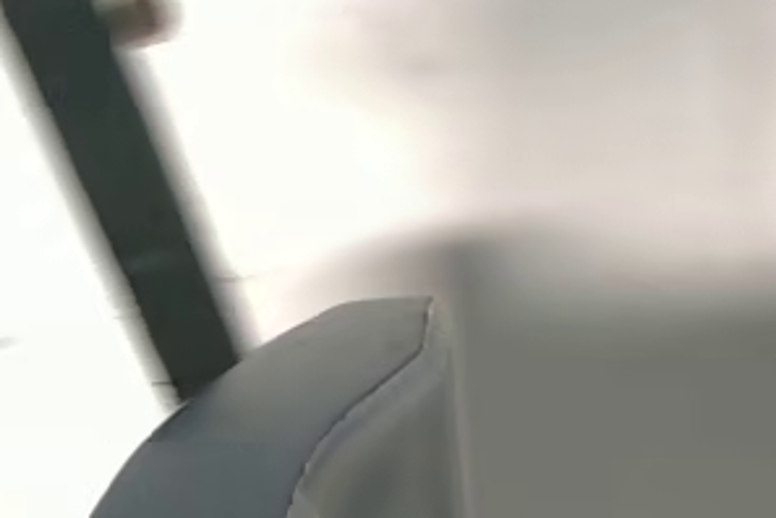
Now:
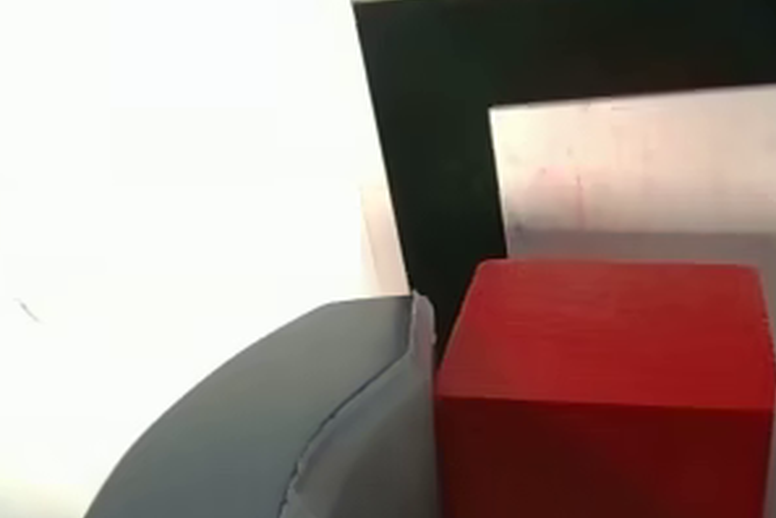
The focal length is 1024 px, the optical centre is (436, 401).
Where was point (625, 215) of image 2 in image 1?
out of view
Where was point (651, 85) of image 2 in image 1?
out of view
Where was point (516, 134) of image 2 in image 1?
out of view
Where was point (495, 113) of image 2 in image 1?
out of view
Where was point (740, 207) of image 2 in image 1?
out of view
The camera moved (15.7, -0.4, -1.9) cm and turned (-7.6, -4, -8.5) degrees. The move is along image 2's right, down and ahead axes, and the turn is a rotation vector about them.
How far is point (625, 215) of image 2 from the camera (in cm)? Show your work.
Same point in image 1: out of view, so can't triangulate
Depth by eye ≈ 16.4 cm
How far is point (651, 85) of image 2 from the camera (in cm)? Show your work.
Same point in image 1: out of view, so can't triangulate
Depth by eye ≈ 15.0 cm
